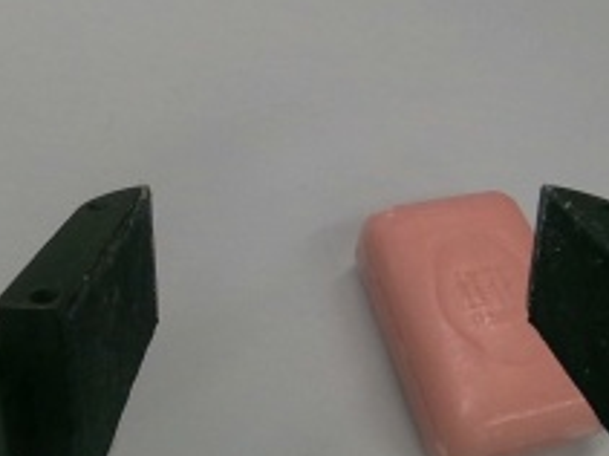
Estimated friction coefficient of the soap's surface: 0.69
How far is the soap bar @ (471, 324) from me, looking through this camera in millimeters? That's 179 mm.
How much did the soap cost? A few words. Can't tell from the photo.
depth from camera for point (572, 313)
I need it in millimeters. Approximately 92 mm.
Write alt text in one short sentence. A pink bar of soap lies on a plain grey surface between two dark gripper fingers.
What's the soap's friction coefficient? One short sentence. The soap's estimated friction coefficient is 0.69.
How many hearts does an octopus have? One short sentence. An octopus has three hearts.
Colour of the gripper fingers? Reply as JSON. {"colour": "black"}
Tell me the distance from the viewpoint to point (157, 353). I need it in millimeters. Roughly 192 mm.
